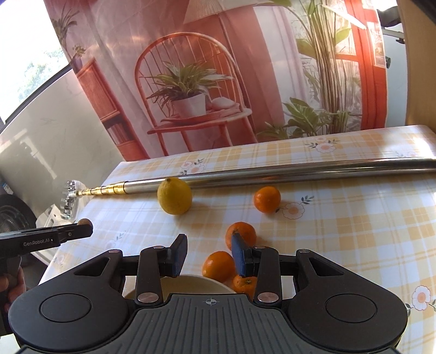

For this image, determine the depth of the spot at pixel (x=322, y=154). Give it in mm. 327 mm
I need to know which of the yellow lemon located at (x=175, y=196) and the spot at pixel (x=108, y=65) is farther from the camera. The spot at pixel (x=108, y=65)
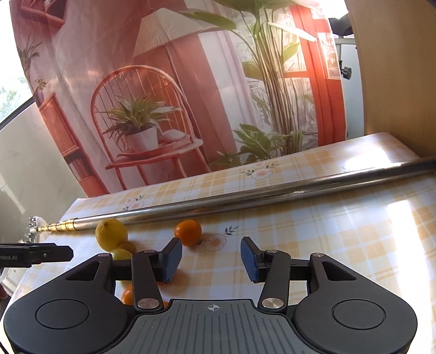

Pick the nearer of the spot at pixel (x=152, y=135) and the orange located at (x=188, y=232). The orange located at (x=188, y=232)
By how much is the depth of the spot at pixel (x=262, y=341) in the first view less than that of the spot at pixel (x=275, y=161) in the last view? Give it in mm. 377 mm
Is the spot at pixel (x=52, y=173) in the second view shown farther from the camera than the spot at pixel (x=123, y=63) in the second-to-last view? Yes
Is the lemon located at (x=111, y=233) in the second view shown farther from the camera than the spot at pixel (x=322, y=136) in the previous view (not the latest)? No
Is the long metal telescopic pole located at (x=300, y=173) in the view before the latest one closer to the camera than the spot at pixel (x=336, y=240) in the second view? No
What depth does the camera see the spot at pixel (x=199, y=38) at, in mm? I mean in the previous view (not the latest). 517 mm
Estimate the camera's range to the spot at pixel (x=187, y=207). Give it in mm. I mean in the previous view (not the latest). 316 mm
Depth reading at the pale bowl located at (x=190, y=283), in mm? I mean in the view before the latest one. 214 mm
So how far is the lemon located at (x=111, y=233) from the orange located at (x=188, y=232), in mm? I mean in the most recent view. 126 mm
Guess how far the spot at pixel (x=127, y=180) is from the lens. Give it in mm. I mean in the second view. 894 mm
